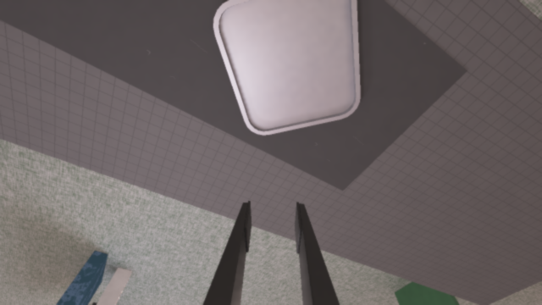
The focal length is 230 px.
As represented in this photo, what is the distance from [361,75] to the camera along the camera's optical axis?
1.069 ft

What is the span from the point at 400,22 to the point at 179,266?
2214 mm

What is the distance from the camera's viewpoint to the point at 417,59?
12.34 inches

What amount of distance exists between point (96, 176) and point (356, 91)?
1.636m

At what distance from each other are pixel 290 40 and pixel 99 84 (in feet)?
0.924

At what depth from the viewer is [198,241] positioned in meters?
1.765

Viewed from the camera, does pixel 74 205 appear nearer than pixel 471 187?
No

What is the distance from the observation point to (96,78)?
0.333 metres

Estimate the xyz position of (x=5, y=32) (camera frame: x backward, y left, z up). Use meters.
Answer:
(-0.302, 0.345, 0.156)

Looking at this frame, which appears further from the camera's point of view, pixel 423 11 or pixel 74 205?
pixel 74 205

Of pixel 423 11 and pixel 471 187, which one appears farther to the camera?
pixel 471 187

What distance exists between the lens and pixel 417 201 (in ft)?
1.509

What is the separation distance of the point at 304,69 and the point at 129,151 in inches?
12.68

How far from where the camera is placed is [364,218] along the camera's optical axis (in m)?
0.489

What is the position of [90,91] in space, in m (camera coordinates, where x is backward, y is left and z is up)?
(-0.344, 0.268, 0.090)

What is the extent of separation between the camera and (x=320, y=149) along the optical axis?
394 millimetres

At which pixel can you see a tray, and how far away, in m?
(290,60), 0.313 m

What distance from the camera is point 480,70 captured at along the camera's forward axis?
0.322 metres
